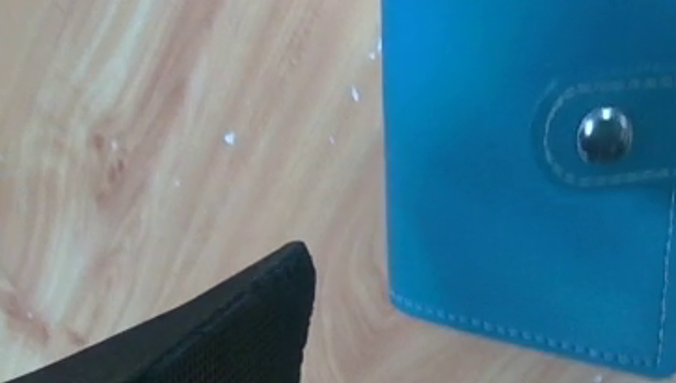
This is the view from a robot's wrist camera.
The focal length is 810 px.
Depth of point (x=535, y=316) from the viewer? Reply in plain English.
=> Approximately 16.2 centimeters.
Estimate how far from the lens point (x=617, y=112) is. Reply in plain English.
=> Estimated at 12.6 centimeters.
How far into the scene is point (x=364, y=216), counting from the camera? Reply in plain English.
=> The depth is 21.4 centimeters.
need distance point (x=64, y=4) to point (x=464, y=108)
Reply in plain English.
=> That's roughly 15.8 centimeters.
